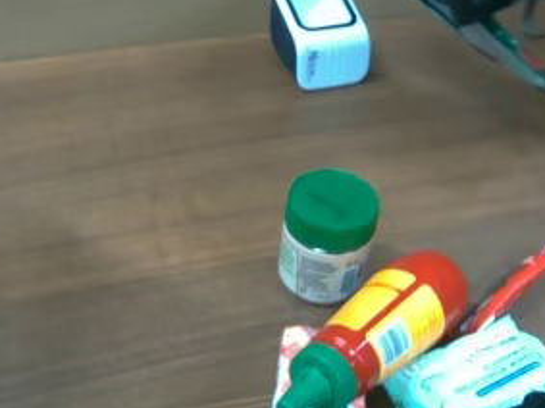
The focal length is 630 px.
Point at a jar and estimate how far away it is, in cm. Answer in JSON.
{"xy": [334, 199], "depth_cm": 44.7}
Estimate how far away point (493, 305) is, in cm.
44.8
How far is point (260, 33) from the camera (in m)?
0.811
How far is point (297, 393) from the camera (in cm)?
36.6
